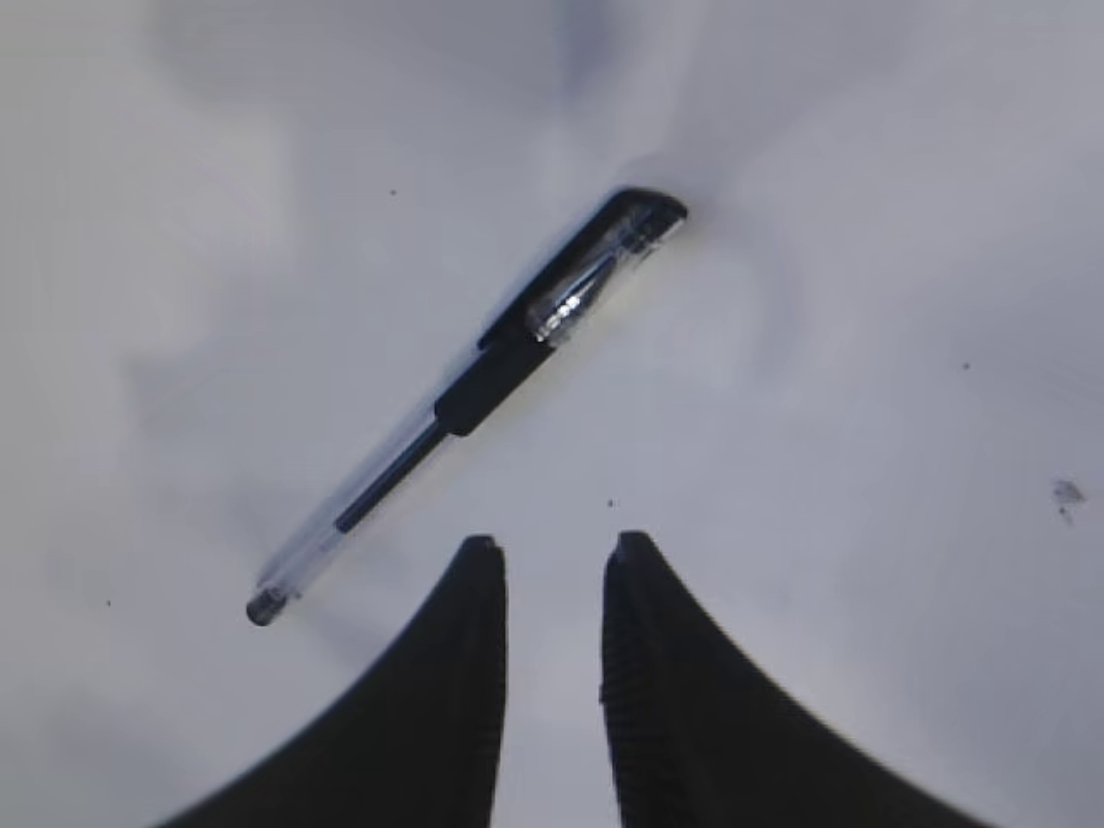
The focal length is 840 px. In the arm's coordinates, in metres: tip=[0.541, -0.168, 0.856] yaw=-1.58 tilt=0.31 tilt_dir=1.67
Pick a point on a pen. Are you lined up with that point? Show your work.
Pen: pixel (639, 219)
Going straight down, the gripper lands at: (632, 374)
Error right in the image ~ 0.001 m
Error up in the image ~ 0.033 m
Image right, in the arm's axes = (cos(yaw), sin(yaw)) = (cos(-1.58), sin(-1.58)) = (-0.009, -1.000)
Image up, in the arm's axes = (-sin(yaw), cos(yaw)) = (1.000, -0.009)
Move = error right * image right + error up * image up = 0.001 * (-0.009, -1.000) + 0.033 * (1.000, -0.009) = (0.033, -0.001) m
Target = tip + move = (0.541, -0.168) + (0.033, -0.001) = (0.574, -0.169) m
Distance to move = sqrt(0.033**2 + (-0.001)**2) = 0.033 m
Lined up (within 0.02 m)? 0.033 >= 0.02, so no
